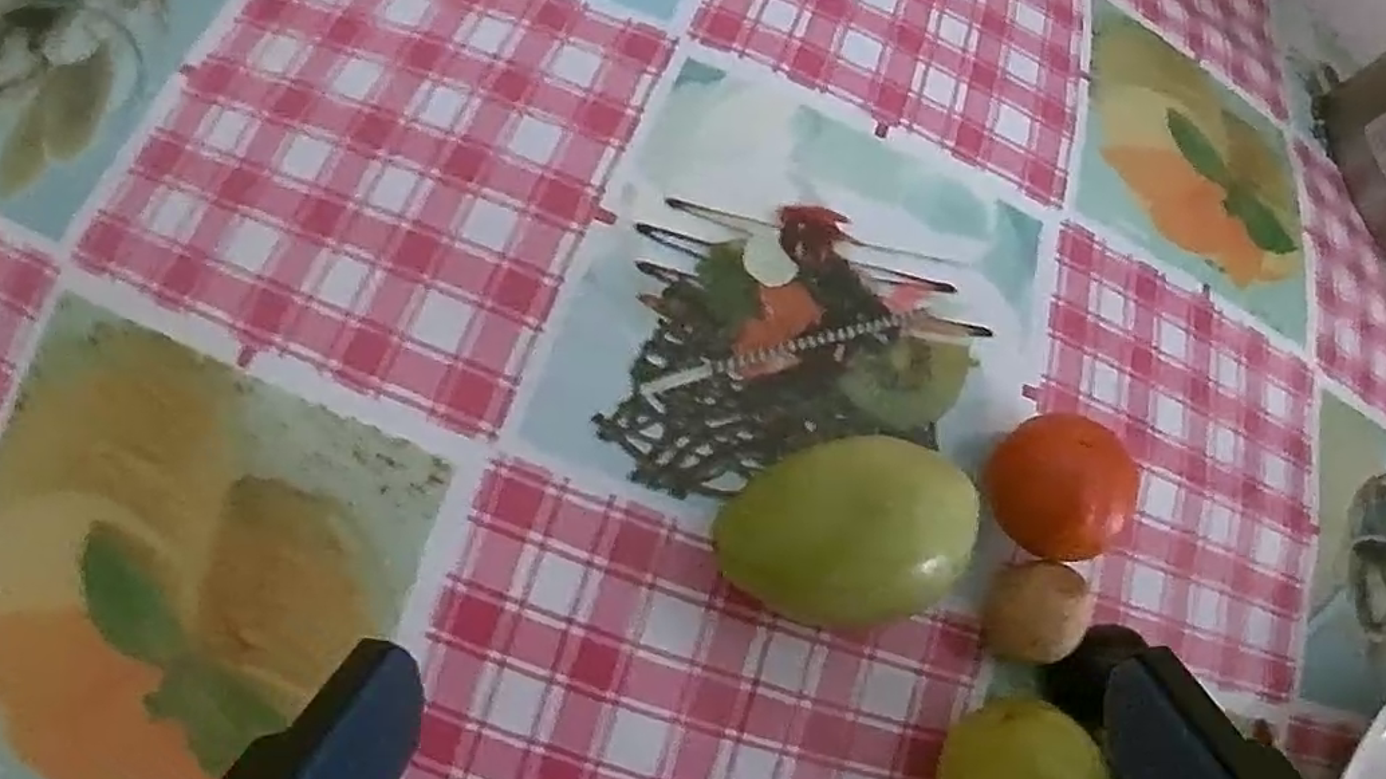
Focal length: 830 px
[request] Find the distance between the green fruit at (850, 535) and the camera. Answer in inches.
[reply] About 5.9 in.
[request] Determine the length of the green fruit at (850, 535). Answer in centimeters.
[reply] It's about 5.3 cm long.
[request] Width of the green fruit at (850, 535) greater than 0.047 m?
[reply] no
